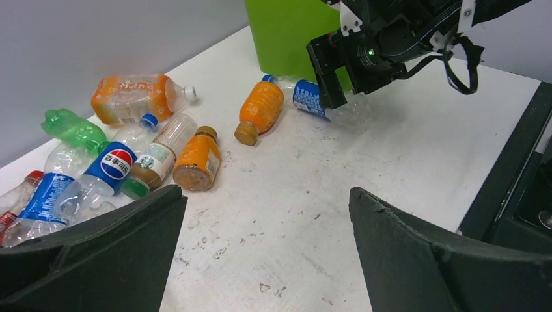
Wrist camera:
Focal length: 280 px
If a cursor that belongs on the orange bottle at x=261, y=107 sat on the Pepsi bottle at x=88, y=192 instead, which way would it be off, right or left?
left
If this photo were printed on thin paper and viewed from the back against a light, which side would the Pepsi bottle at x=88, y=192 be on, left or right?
right
